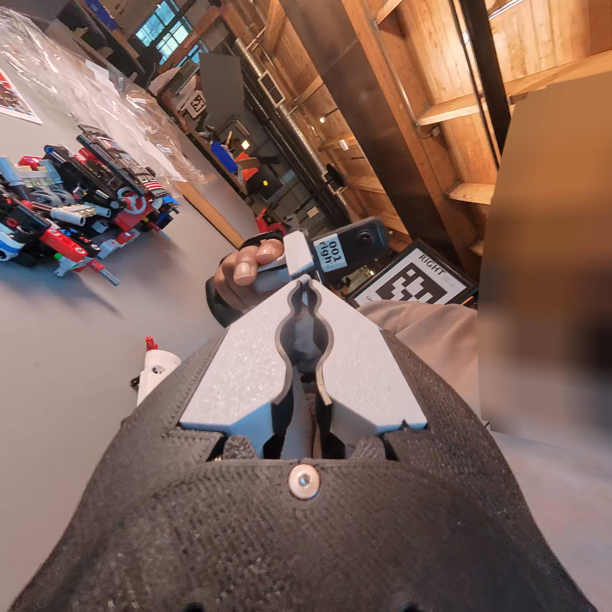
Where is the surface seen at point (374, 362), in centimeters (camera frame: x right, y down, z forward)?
(2.2, 1.8, 8.2)

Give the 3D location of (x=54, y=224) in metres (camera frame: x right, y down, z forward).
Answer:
(-0.167, -0.054, 0.170)

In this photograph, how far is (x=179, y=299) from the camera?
0.941 ft

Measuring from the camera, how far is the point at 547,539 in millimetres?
190

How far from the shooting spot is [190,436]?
0.062 meters

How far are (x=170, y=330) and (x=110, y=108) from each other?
1.226 feet

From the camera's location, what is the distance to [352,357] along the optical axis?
8.4 centimetres

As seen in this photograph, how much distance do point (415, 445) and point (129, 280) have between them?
0.267m

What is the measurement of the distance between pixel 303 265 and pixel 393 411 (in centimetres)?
11.0

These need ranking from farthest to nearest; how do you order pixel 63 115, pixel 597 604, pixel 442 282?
pixel 442 282, pixel 63 115, pixel 597 604

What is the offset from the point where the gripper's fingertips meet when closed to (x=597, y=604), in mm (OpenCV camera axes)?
(188, 207, 13)

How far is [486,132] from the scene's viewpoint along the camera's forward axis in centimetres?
265.7

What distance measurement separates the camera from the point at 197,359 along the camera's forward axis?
0.082 metres

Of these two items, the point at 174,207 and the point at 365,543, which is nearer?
the point at 365,543

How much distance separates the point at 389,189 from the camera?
14.616ft

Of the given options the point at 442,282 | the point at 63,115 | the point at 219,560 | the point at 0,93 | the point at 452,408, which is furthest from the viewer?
the point at 442,282

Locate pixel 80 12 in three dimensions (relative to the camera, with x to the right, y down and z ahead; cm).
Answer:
(-55.4, -72.0, 63.0)

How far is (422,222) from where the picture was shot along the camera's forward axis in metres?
4.628

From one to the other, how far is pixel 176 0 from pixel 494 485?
23.447 ft

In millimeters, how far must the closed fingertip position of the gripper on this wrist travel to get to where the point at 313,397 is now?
284

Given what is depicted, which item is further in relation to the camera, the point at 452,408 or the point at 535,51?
the point at 535,51

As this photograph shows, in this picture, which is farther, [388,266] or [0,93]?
[388,266]

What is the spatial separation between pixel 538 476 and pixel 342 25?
178.79 inches

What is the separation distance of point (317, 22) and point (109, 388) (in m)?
4.836

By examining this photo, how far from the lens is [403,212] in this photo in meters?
4.655

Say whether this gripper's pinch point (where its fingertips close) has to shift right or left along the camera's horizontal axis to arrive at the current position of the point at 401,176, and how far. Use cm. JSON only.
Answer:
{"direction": "right", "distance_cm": 157.0}

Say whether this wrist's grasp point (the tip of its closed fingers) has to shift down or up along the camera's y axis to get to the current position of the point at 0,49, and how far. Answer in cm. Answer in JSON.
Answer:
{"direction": "up", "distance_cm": 30.5}
